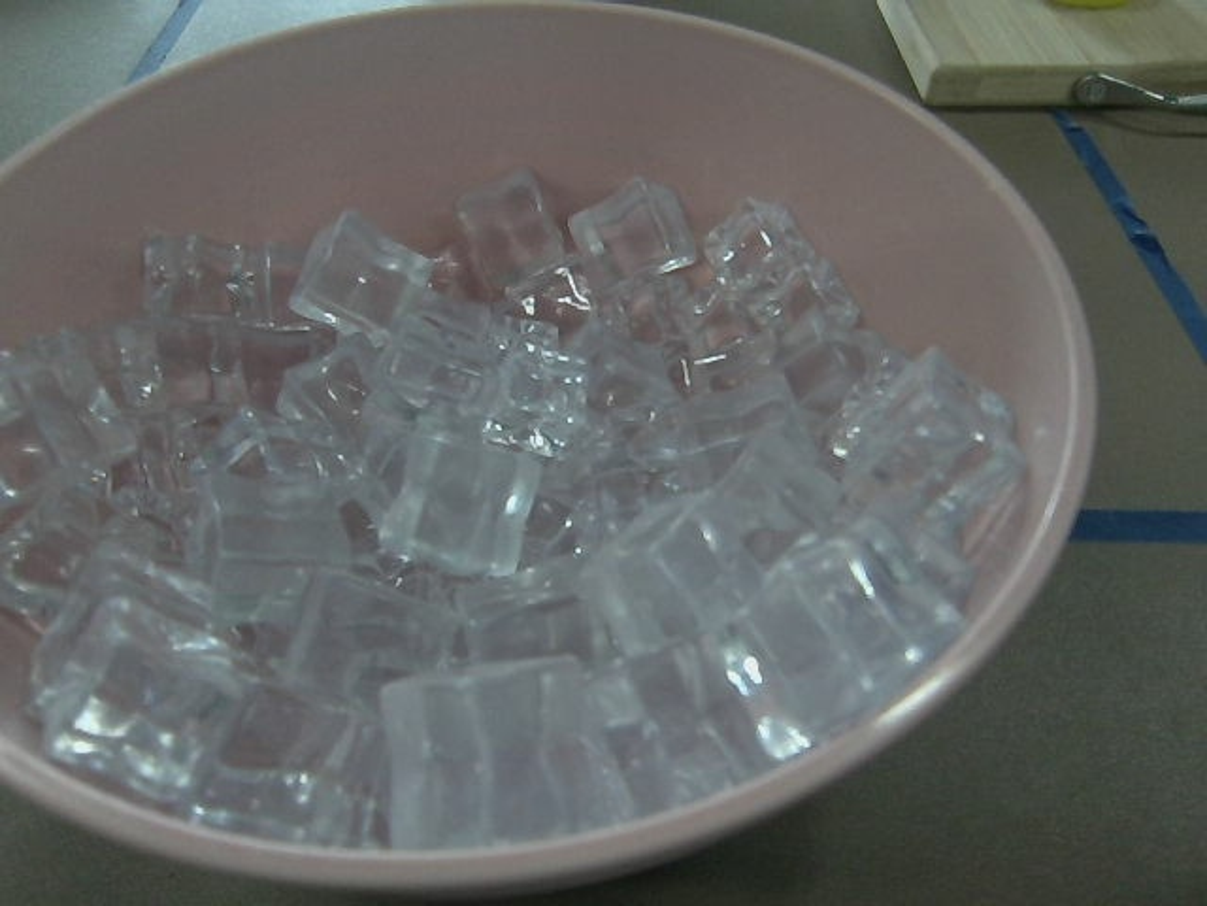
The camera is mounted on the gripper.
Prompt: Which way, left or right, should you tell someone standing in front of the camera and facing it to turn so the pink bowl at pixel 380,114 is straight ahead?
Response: right

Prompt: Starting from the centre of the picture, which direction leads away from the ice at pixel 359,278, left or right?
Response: right

